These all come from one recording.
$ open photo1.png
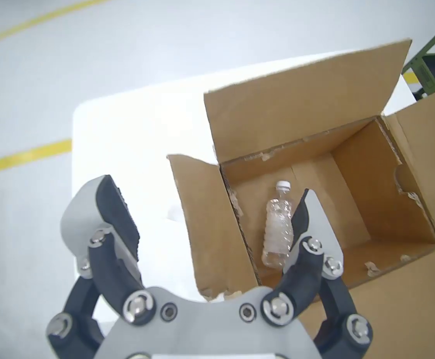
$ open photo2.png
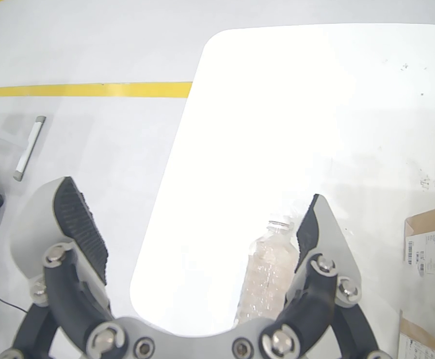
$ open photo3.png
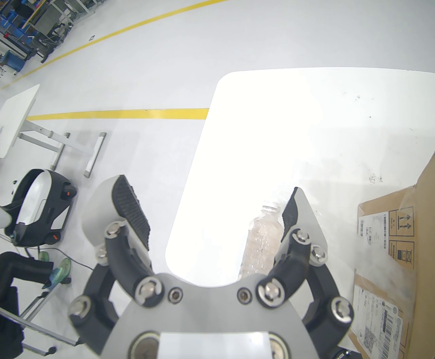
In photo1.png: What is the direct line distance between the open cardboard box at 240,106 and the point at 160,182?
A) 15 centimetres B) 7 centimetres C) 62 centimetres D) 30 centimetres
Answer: D)
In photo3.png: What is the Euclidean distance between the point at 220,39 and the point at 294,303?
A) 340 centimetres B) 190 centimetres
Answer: B)
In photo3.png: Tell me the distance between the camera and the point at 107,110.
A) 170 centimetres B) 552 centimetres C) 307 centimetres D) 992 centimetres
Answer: A)
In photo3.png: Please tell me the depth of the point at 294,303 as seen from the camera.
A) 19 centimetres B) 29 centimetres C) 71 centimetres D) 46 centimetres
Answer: B)
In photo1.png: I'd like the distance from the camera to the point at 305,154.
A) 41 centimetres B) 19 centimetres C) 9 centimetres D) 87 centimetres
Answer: A)
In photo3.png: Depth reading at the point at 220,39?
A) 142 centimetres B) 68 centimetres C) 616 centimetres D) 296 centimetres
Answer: A)
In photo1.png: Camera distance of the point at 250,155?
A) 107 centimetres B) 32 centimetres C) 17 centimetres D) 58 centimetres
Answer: B)
